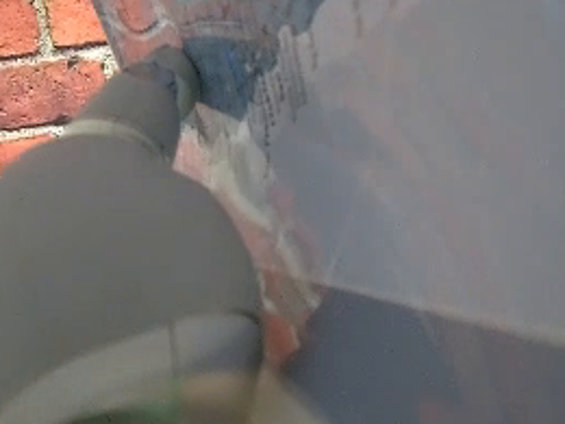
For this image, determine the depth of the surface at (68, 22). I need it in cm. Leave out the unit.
48.6
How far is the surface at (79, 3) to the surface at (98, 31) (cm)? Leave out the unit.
3.2
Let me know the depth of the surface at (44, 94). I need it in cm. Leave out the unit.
49.5
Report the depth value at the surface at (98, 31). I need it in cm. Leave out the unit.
49.7
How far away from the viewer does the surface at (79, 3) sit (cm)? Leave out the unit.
48.5
